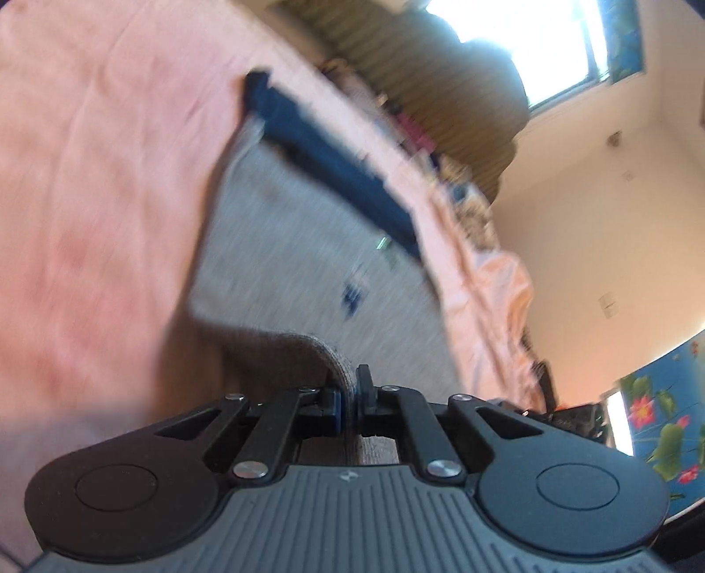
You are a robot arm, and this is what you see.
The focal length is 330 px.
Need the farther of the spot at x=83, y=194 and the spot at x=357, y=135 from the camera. spot at x=357, y=135
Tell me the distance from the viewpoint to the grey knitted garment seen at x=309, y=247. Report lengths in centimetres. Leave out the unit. 30.7
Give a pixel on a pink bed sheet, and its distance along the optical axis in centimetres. x=97, y=185, 14.9cm
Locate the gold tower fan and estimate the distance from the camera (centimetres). No gold tower fan in this image
